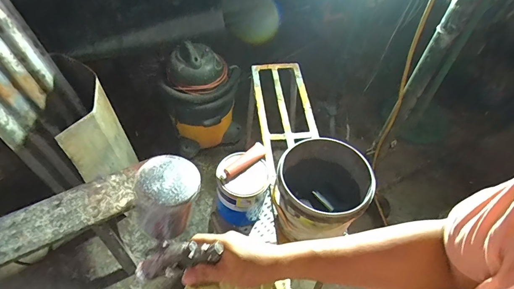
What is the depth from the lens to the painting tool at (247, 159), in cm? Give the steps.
Edges: (224, 179), (264, 146)
Actual size parallel to the image plane ≈ 16.3 cm
Size in the image = √((264 − 224)² + (179 − 146)²) = 52 px
Focal length ≈ 320 px
Distance from the camera = focal length × actual size ÷ size in the image = 320 × 16.3 ÷ 52 = 100.3 cm
